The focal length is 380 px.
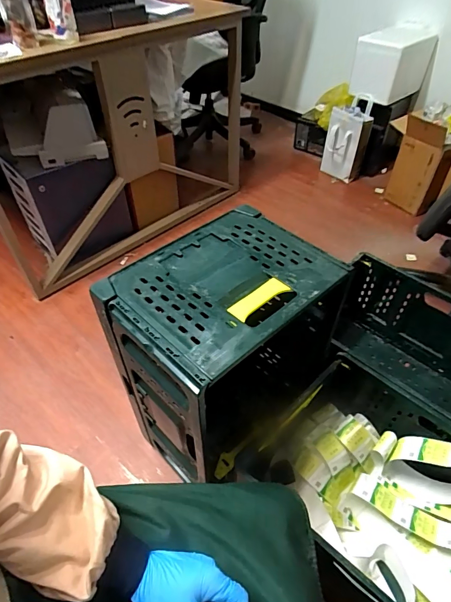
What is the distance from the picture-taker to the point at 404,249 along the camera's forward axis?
5.338 feet

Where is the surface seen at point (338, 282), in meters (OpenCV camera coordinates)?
(0.199, -0.029, 0.671)

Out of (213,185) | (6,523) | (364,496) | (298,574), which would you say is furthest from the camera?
(213,185)

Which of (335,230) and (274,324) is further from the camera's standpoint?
(335,230)

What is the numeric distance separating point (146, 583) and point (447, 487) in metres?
0.78

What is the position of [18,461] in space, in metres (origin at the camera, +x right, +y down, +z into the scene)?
(-0.213, 0.166, 0.375)

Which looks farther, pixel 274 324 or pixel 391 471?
pixel 391 471

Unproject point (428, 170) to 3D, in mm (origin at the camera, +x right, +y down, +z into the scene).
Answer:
(888, -559, 1715)

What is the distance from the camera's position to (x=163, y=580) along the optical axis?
37.9 centimetres

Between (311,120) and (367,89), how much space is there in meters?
0.33

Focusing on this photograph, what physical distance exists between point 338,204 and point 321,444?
4.319 feet

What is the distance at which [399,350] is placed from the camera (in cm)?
125.8

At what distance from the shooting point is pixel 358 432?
0.88m

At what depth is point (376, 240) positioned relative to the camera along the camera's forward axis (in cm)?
168.3

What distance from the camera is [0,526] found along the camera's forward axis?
1.114 ft

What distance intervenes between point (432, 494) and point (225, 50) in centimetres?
202.4

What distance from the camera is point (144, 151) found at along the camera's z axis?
1480 millimetres

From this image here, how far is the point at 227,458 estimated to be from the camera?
3.324 feet

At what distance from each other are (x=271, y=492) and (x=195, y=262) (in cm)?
42.3

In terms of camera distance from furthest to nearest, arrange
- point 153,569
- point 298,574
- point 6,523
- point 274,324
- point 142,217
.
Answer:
point 142,217, point 274,324, point 298,574, point 153,569, point 6,523

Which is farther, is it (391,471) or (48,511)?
(391,471)

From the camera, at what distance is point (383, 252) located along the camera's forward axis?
164.4 cm

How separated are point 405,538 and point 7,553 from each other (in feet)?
2.90
